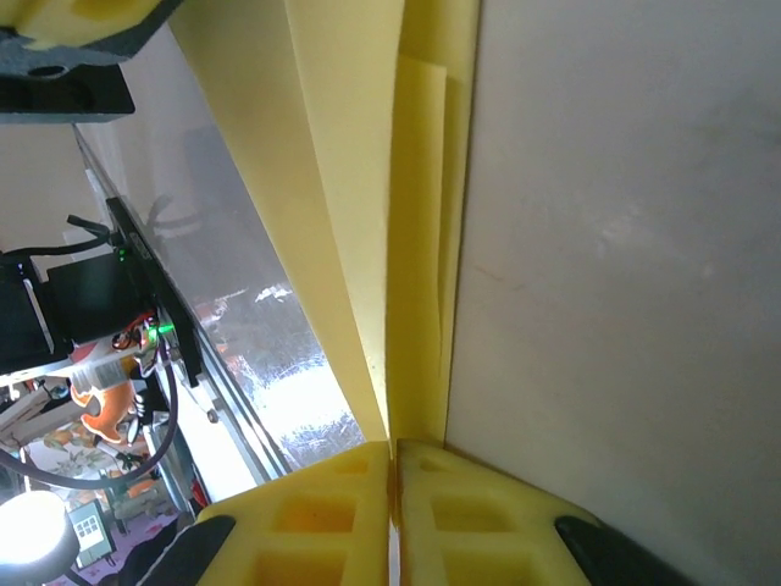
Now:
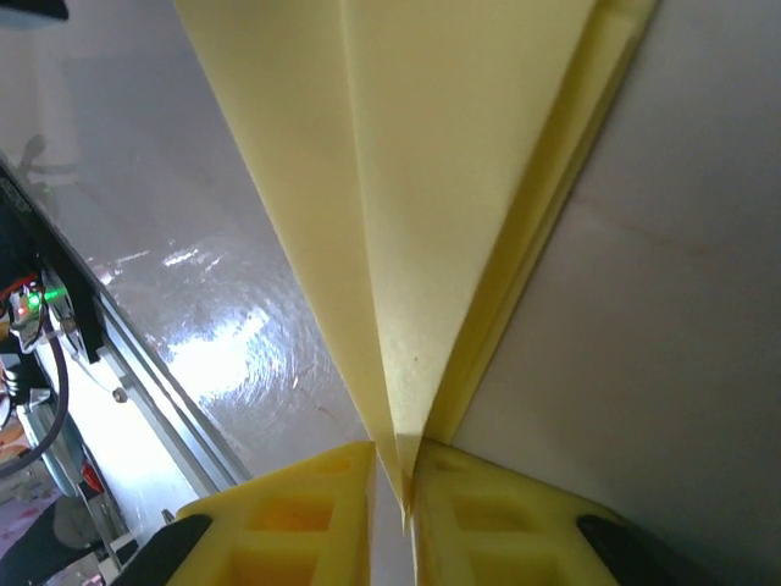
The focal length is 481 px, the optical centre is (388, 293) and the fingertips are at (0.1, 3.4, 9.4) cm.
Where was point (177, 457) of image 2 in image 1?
[255, 472]
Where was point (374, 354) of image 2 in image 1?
[360, 365]
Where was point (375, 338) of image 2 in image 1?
[361, 352]
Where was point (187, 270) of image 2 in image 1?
[269, 305]
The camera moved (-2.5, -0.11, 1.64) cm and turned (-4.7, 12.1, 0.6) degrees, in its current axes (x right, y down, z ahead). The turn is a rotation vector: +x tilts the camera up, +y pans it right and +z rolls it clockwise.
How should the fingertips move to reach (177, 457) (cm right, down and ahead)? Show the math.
In image 1: (255, 472)
Lens distortion: small
Corrected for the turn = (255, 472) rotated by (4.7, -12.1, -0.6) degrees = (145, 443)
Disparity in x = 145 − 177 = -32 px
Pixels from centre = 145 − 388 = -243 px
Depth = (focal length × move right − pixels from centre × move ahead) ÷ disparity = (481 × (-2.5) − (-243) × 1.64) ÷ (-32) = (-1202.5 − (-398.52)) ÷ (-32) = -803.98 ÷ (-32) = 25.1 cm
Right of the camera ≈ -11.1 cm
Down from the camera ≈ 8.6 cm
From the fingertips = (right, down, depth) − fingertips = (-11.1, 8.6, 25.1) − (0.1, 3.4, 9.4) = (-11.2, 5.2, 15.7) cm
If I closed now, would that point be between the fingertips? no
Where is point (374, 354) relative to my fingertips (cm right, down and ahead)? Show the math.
In image 1: (360, 365)
Lens distortion: small
Corrected for the turn = (360, 365) rotated by (4.7, -12.1, -0.6) degrees = (256, 328)
Disparity in x = 256 − 374 = -118 px
Pixels from centre = 256 − 388 = -132 px
Depth = (focal length × move right − pixels from centre × move ahead) ÷ disparity = (481 × (-2.5) − (-132) × 1.64) ÷ (-118) = (-1202.5 − (-216.48)) ÷ (-118) = -986.02 ÷ (-118) = 8.4 cm
Right of the camera = (x − centre x) × depth ÷ focal length = (374 − 388) × 8.4 ÷ 481 = -0.2 cm
Down from the camera = (y − centre y) × depth ÷ focal length = (354 − 293) × 8.4 ÷ 481 = 1.1 cm
From the fingertips = (right, down, depth) − fingertips = (-0.2, 1.1, 8.4) − (0.1, 3.4, 9.4) = (-0.3, -2.3, -1.0) cm
If I closed now, would that point be between the fingertips? no
